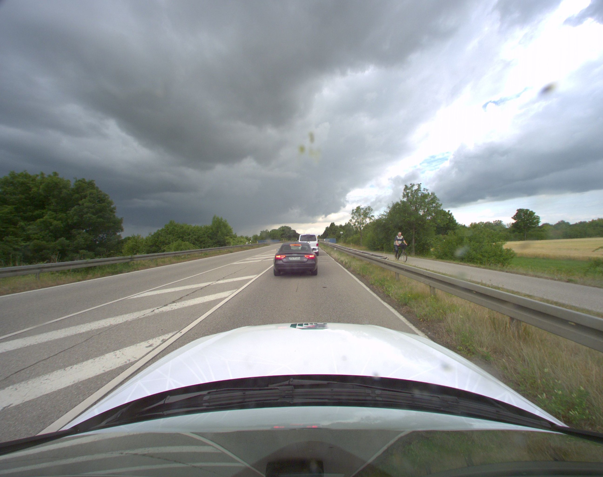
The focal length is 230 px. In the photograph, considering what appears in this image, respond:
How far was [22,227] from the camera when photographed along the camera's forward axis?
56.6 feet

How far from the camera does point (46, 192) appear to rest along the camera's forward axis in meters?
18.6

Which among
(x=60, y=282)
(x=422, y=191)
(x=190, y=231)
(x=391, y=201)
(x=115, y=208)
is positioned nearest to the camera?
(x=60, y=282)

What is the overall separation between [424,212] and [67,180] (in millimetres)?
31446

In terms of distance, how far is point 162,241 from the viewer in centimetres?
2870

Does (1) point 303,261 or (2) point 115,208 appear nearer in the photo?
(1) point 303,261

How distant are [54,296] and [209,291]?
4.26 meters

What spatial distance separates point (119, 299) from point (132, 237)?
48705mm

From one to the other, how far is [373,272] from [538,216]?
257 ft

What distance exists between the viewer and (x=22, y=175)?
19553mm

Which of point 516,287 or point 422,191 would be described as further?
point 422,191

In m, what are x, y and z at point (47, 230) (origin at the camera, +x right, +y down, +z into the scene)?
(-21.29, -0.55, 18.59)

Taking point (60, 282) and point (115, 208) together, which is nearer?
point (60, 282)

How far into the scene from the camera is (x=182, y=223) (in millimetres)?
33422

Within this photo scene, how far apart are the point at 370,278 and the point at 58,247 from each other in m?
24.0

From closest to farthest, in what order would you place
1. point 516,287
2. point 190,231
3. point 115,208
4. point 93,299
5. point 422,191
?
1. point 93,299
2. point 516,287
3. point 422,191
4. point 115,208
5. point 190,231

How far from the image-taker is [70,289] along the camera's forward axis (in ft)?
24.3

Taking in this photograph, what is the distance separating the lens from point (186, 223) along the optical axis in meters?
38.6

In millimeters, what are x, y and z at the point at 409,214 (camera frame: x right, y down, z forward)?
(8902, -1879, 19289)

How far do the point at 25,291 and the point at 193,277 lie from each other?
15.5 ft

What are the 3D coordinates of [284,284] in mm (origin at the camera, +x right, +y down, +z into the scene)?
(-716, 1575, 7684)

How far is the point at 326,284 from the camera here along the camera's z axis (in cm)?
752

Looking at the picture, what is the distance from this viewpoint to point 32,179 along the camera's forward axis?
1986cm
